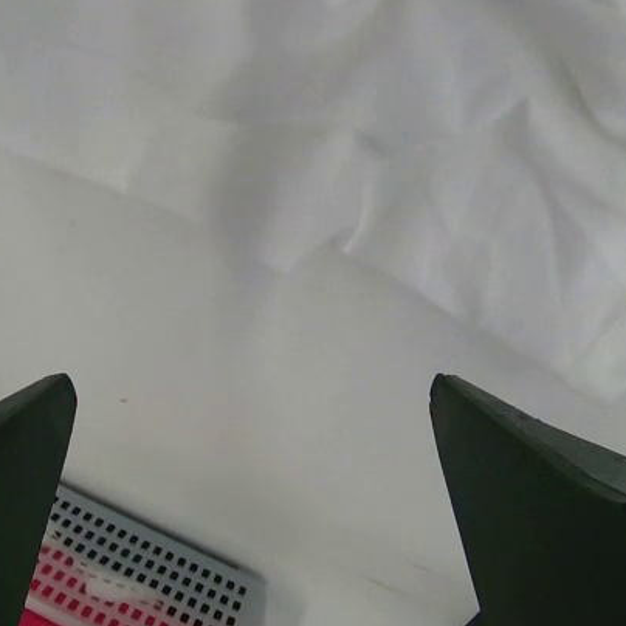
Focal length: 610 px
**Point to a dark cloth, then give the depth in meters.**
I can't spot any dark cloth.

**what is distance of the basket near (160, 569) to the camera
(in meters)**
Estimated at 0.463 m.

